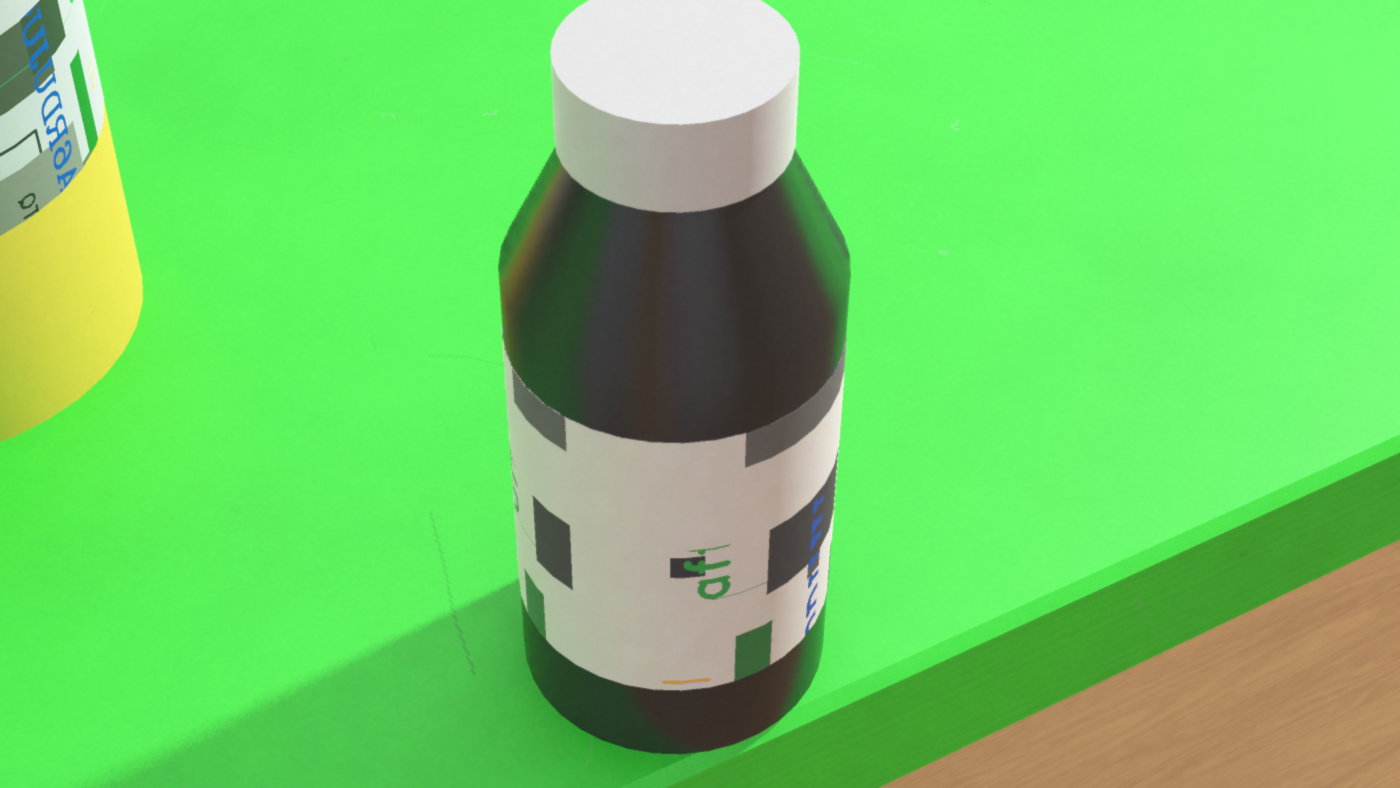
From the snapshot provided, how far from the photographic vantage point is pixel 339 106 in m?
0.437

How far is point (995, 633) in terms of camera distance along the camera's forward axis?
0.342m

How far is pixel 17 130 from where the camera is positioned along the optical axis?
0.337 m

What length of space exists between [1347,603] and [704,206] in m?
1.409

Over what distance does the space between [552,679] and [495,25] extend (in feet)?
0.593

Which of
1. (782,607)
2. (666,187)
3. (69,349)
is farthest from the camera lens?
(69,349)

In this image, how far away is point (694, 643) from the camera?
0.305 metres

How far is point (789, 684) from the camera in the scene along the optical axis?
1.060 feet

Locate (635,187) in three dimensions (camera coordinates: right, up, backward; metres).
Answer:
(-0.008, 0.025, -0.261)

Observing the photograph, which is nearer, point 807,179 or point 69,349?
point 807,179

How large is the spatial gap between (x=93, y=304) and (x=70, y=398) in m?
0.017

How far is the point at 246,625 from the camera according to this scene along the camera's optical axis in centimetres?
33.9

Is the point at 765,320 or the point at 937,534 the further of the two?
the point at 937,534

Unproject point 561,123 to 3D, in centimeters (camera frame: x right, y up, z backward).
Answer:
(-1.7, 3.3, -26.4)

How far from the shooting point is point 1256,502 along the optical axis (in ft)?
1.184

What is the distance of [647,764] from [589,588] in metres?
0.034

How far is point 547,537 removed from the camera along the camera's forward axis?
0.301 metres
